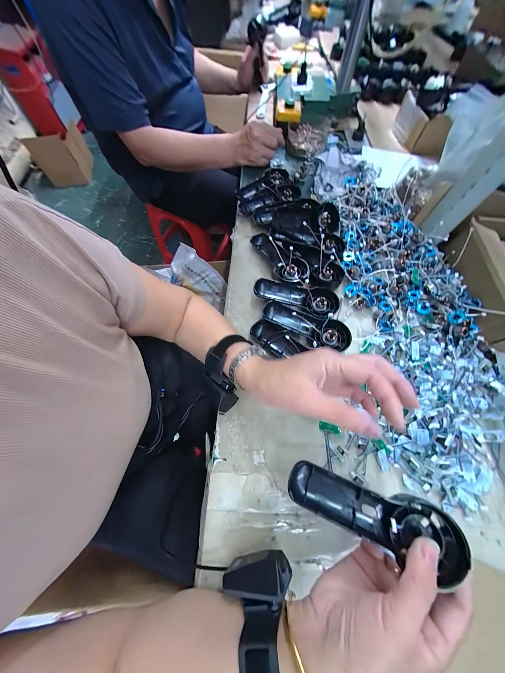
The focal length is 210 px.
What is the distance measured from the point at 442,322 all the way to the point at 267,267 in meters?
0.324

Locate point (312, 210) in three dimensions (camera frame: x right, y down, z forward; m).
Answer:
(0.120, -0.251, 0.427)

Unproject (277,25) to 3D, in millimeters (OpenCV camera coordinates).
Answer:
(120, -1470, 1015)

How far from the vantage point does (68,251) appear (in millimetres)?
167

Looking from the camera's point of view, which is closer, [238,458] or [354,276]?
[238,458]

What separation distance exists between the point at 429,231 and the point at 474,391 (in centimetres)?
31.9

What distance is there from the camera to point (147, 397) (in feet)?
0.871

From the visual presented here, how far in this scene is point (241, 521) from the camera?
0.917ft

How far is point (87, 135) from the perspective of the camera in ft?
5.865

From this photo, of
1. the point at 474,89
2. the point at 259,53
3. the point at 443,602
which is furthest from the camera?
the point at 259,53

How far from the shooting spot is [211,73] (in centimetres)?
76.5

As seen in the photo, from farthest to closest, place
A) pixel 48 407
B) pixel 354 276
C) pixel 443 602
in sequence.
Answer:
pixel 354 276
pixel 443 602
pixel 48 407

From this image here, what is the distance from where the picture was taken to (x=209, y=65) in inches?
30.57

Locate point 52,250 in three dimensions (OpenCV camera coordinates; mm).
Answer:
(-146, -63, 156)

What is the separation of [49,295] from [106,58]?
684mm

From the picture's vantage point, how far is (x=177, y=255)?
791mm

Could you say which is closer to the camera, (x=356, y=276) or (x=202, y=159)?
(x=356, y=276)

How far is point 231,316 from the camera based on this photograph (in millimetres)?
394

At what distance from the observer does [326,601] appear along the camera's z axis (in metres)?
0.197

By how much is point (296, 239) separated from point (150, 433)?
17.88 inches

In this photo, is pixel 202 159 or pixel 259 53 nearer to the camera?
pixel 202 159

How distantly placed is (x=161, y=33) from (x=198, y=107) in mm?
188

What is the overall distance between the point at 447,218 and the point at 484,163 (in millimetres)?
91
